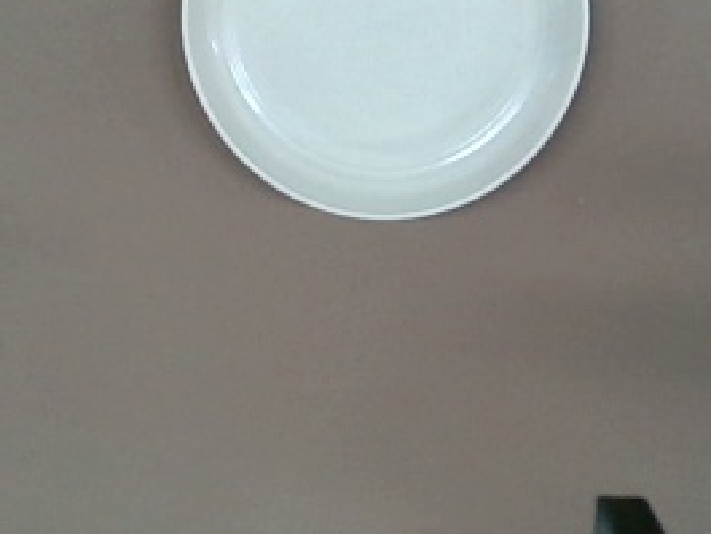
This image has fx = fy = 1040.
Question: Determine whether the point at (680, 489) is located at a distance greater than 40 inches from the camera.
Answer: no

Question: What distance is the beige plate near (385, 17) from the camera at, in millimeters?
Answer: 515 millimeters

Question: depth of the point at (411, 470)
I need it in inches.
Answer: 24.0 inches

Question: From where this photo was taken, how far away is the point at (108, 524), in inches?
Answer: 24.9 inches

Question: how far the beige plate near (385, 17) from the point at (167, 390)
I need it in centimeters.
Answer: 24.4 centimeters

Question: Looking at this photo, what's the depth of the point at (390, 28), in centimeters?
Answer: 51.7 centimeters

